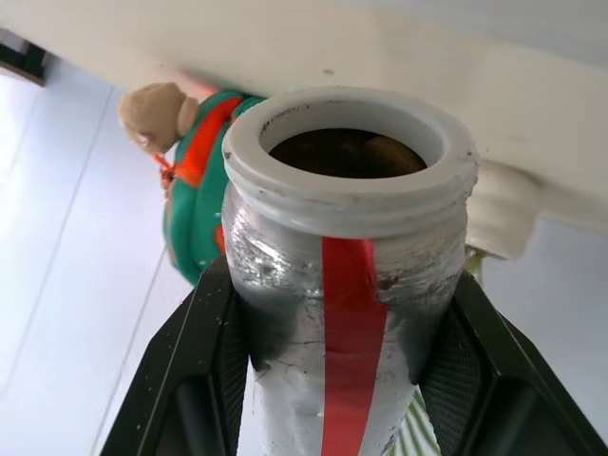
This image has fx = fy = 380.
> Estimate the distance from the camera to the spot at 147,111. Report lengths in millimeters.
roughly 329 millimeters
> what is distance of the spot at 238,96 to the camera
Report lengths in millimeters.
roughly 354 millimeters
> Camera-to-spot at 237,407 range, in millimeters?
roughly 76 millimeters
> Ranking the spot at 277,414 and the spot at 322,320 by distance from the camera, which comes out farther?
the spot at 277,414
